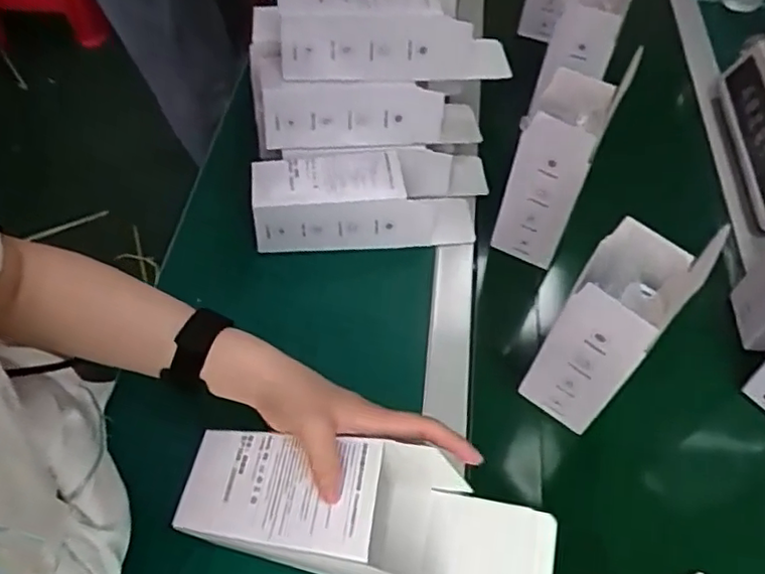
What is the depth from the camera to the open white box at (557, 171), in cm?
66.5
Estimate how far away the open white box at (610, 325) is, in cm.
53.6
